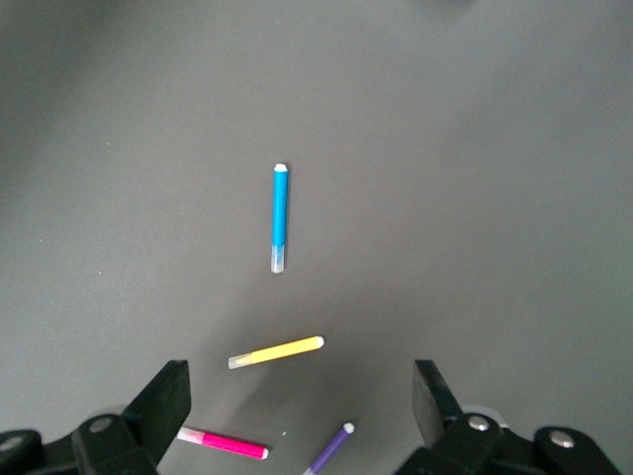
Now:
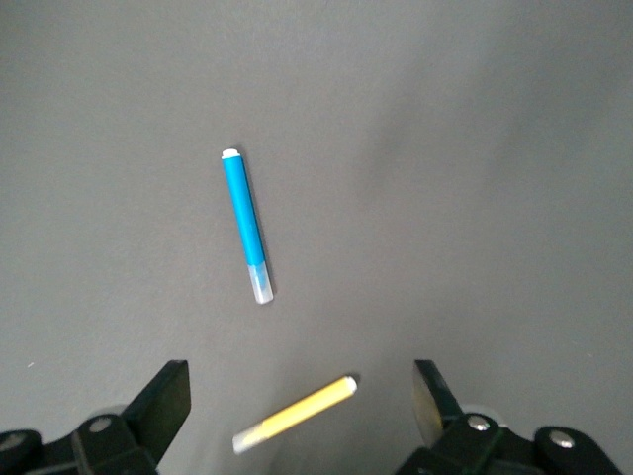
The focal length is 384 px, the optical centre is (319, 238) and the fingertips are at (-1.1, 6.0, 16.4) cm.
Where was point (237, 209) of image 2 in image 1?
[276, 206]
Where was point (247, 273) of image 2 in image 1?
[270, 250]
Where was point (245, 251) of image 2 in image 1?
[272, 235]
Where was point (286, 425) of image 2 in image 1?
[268, 358]
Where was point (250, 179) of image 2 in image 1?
[290, 188]
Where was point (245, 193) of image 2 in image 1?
[284, 197]
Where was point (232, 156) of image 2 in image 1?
[281, 171]
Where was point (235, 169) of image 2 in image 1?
[282, 180]
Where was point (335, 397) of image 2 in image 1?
[307, 347]
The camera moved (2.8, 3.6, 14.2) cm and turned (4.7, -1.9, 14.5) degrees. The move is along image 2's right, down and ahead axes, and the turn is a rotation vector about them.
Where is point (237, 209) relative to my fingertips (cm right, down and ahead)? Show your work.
Same point in image 1: (276, 206)
Lens distortion: small
With the camera's turn undone = (276, 206) rotated by (-4.7, 1.9, -14.5) degrees = (286, 247)
Disparity in x = 286 - 237 = 49 px
Pixels from centre = 286 - 319 = -33 px
Depth = (focal length × move right - pixels from centre × move ahead) / disparity = (384 × 2.8 - (-33) × 14.2) / 49 = (1075.2 - (-468.6)) / 49 = 1543.8 / 49 = 31.5 cm
Right of the camera = (x - centre x) × depth / focal length = (237 - 319) × 31.5 / 384 = -6.7 cm
Down from the camera = (y - centre y) × depth / focal length = (209 - 238) × 31.5 / 384 = -2.4 cm
From the fingertips = (right, down, depth) - fingertips = (-6.7, -2.4, 31.5) - (-1.1, 6.0, 16.4) = (-5.6, -8.4, 15.1) cm
Would closing now pinch that exact spot? no
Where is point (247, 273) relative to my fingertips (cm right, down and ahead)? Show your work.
Same point in image 1: (270, 250)
Lens distortion: small
With the camera's turn undone = (270, 250) rotated by (-4.7, 1.9, -14.5) degrees = (291, 292)
Disparity in x = 291 - 247 = 44 px
Pixels from centre = 291 - 319 = -28 px
Depth = (focal length × move right - pixels from centre × move ahead) / disparity = (384 × 2.8 - (-28) × 14.2) / 44 = (1075.2 - (-397.6)) / 44 = 1472.8 / 44 = 33.5 cm
Right of the camera = (x - centre x) × depth / focal length = (247 - 319) × 33.5 / 384 = -6.3 cm
Down from the camera = (y - centre y) × depth / focal length = (273 - 238) × 33.5 / 384 = 3.1 cm
From the fingertips = (right, down, depth) - fingertips = (-6.3, 3.1, 33.5) - (-1.1, 6.0, 16.4) = (-5.2, -2.9, 17.1) cm
Would closing now pinch that exact spot? no
